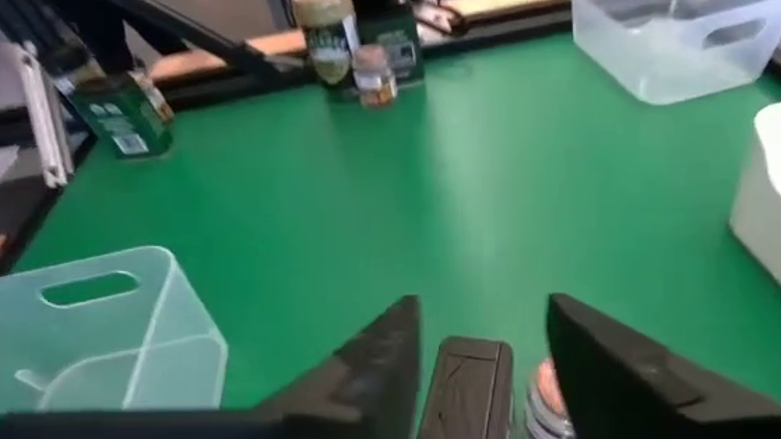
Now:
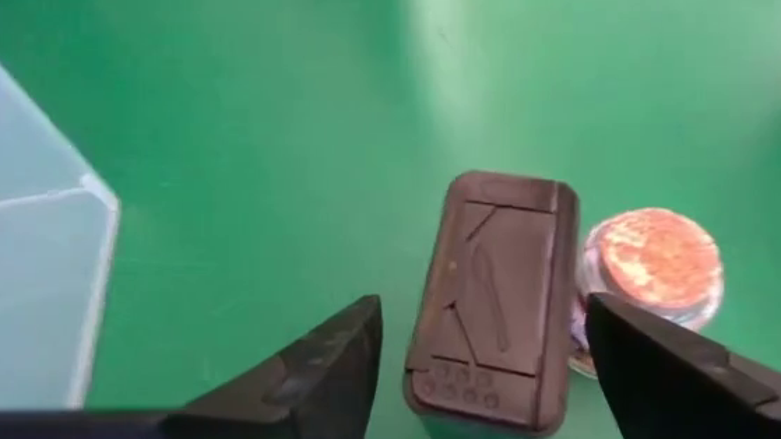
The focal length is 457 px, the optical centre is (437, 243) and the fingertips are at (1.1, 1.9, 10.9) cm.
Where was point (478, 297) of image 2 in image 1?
[454, 410]
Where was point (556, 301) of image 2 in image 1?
[496, 412]
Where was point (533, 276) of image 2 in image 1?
[483, 397]
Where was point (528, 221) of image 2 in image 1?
[482, 365]
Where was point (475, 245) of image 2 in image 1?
[453, 380]
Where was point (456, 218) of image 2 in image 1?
[443, 364]
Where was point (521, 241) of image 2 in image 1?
[478, 377]
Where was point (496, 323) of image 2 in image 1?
[462, 424]
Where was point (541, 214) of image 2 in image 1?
[489, 361]
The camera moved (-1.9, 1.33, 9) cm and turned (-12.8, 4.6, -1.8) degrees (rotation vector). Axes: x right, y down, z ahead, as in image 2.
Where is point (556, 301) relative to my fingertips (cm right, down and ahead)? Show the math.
In image 1: (496, 412)
Lens distortion: small
With the camera's turn undone = (496, 412) rotated by (12.8, -4.6, 1.8) degrees = (453, 303)
Shift in x = 453 − 556 = -103 px
Pixels from centre = 453 − 437 = 16 px
Depth = (focal length × move right − pixels from centre × move ahead) / shift = (457 × (-1.9) − 16 × 9) / (-103) = (-868.3 − 144) / (-103) = -1012.3 / (-103) = 9.8 cm
Right of the camera = (x − centre x) × depth / focal length = (556 − 437) × 9.8 / 457 = 2.6 cm
Down from the camera = (y − centre y) × depth / focal length = (301 − 243) × 9.8 / 457 = 1.2 cm
Offset = (right, down, depth) − fingertips = (2.6, 1.2, 9.8) − (1.1, 1.9, 10.9) = (1.5, -0.7, -1.1) cm
Between the fingers? yes
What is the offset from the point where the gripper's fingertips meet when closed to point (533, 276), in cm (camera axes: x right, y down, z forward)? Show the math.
In image 1: (483, 397)
Lens distortion: small
With the camera's turn undone = (483, 397) rotated by (12.8, -4.6, 1.8) degrees = (442, 290)
Shift in x = 442 − 533 = -91 px
Pixels from centre = 442 − 437 = 5 px
Depth = (focal length × move right − pixels from centre × move ahead) / shift = (457 × (-1.9) − 5 × 9) / (-91) = (-868.3 − 45) / (-91) = -913.3 / (-91) = 10.0 cm
Right of the camera = (x − centre x) × depth / focal length = (533 − 437) × 10.0 / 457 = 2.1 cm
Down from the camera = (y − centre y) × depth / focal length = (276 − 243) × 10.0 / 457 = 0.7 cm
Offset = (right, down, depth) − fingertips = (2.1, 0.7, 10.0) − (1.1, 1.9, 10.9) = (1.0, -1.2, -0.9) cm
Between the fingers? maybe
